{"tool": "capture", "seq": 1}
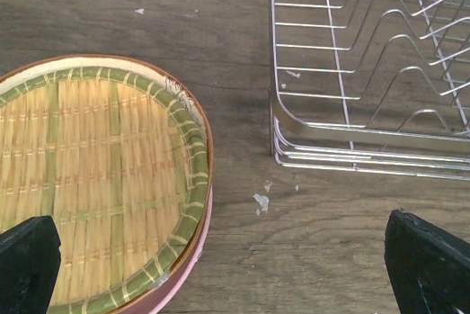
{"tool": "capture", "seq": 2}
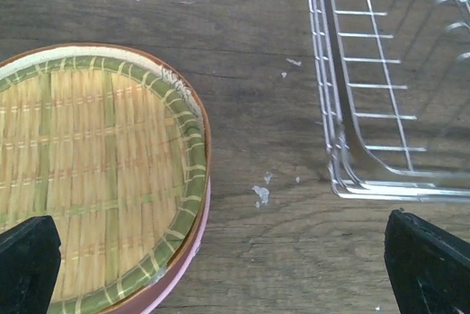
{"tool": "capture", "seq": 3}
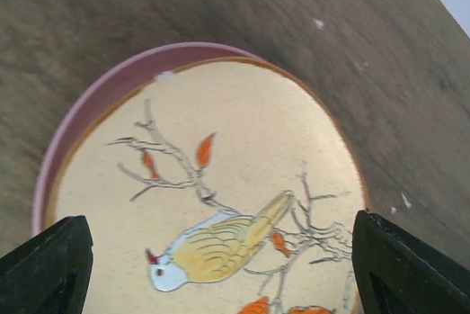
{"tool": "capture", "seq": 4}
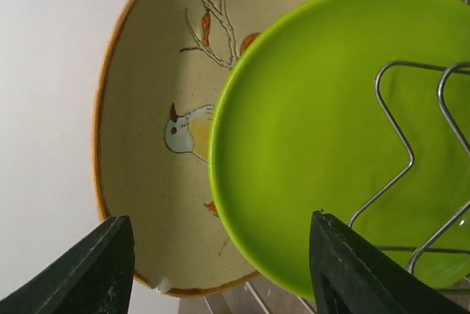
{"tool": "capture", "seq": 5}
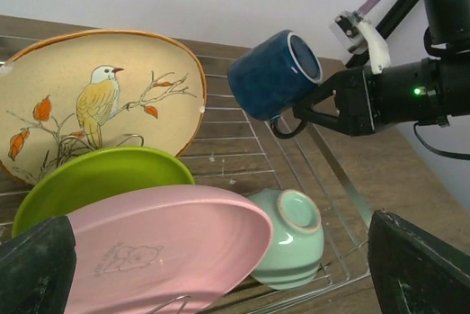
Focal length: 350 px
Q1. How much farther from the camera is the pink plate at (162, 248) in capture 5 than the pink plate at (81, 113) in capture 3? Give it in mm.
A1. 75 mm

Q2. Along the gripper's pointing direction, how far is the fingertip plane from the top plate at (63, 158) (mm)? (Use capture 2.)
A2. 135 mm

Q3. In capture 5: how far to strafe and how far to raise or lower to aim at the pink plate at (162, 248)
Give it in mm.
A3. left: 43 mm, down: 131 mm

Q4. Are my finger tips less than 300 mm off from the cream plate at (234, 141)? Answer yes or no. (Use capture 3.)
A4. yes

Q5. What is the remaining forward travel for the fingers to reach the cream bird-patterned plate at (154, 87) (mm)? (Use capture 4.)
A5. 89 mm

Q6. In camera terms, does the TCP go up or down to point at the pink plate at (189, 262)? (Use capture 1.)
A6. down

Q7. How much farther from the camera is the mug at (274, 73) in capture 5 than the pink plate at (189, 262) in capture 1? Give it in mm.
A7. 162 mm

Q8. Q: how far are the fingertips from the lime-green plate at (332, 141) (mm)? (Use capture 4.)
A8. 91 mm

